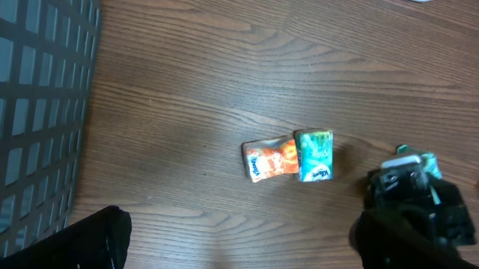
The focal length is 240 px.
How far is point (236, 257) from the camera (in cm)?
38.6
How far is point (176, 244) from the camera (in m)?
0.37
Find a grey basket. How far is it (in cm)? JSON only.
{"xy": [49, 27], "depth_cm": 18.5}
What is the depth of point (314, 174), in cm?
35.6
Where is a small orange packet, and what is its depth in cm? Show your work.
Pixel: (270, 154)
Edge pixels: (245, 163), (296, 154)
Span in the image = √((296 − 245)² + (163 − 154)²) = 52 px
Real span ≈ 7.4 cm
Distance = focal length × real span / span in the image = 240 × 7.4 / 52 = 34.2 cm
